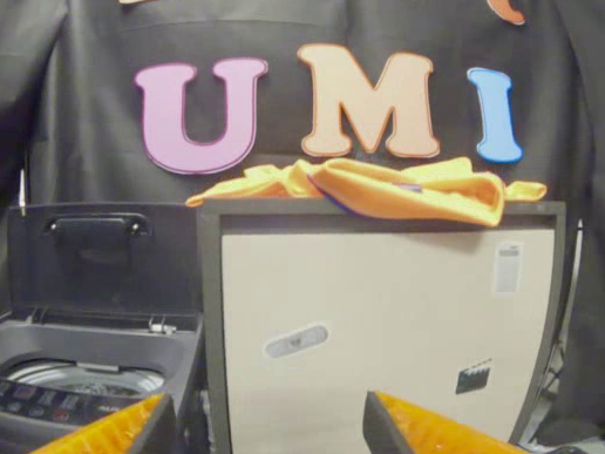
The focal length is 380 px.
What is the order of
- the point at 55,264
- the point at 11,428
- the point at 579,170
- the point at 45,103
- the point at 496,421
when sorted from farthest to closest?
1. the point at 579,170
2. the point at 45,103
3. the point at 55,264
4. the point at 496,421
5. the point at 11,428

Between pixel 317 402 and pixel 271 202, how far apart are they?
0.642 ft

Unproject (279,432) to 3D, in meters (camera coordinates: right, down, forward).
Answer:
(-0.017, 0.206, 0.292)

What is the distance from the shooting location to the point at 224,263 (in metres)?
0.28

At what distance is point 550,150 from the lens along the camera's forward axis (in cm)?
88.2

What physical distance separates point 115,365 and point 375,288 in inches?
17.43

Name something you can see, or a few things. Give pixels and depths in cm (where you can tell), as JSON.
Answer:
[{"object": "tall pale cabinet", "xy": [387, 367], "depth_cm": 30.2}, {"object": "grey top-loading washing machine", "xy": [53, 385]}, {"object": "orange garment", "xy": [393, 187], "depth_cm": 27.0}]

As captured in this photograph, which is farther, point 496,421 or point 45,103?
point 45,103

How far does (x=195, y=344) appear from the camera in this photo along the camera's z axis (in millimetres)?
508

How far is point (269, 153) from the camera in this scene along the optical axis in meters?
0.81

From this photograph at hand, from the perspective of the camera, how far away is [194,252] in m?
0.57

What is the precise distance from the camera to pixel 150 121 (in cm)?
78.0

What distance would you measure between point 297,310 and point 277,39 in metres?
0.76

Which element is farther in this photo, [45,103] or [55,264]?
[45,103]

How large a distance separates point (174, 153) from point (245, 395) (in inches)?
25.69

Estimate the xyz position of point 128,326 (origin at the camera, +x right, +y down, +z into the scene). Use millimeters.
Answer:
(-274, 180, 545)

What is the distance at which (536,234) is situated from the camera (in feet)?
1.04

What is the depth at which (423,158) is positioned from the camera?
0.84 metres
